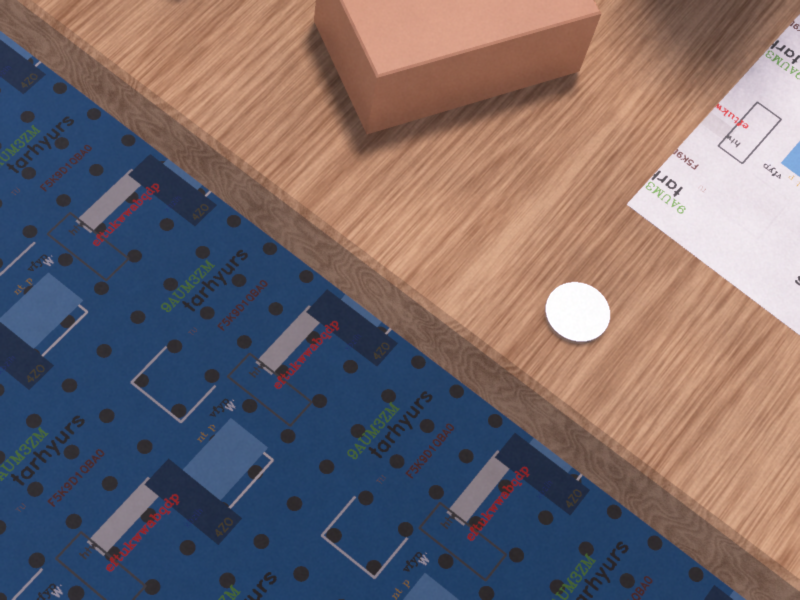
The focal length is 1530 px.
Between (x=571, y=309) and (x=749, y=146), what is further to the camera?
(x=749, y=146)

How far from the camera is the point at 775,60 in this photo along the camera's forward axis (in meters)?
0.484

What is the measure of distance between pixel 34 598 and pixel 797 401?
856 millimetres

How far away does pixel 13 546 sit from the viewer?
118.4cm

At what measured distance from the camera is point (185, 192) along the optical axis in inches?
52.65

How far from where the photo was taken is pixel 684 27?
0.486 m

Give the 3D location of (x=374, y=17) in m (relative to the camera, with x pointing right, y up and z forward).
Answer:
(-0.007, 0.080, 0.436)

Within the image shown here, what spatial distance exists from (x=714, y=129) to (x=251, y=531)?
806 millimetres

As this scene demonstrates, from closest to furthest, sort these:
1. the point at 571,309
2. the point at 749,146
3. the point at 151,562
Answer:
the point at 571,309, the point at 749,146, the point at 151,562

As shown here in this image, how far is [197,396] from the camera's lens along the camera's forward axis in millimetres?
1255

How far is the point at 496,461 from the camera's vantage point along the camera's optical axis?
1.260 meters

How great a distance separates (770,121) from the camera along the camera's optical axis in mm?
474

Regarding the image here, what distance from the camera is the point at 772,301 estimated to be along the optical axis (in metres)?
0.446

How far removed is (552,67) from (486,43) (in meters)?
0.035

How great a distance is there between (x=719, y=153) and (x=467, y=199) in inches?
3.18

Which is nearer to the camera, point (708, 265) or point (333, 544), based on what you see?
point (708, 265)

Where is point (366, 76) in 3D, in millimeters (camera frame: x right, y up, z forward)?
(-10, 64, 437)
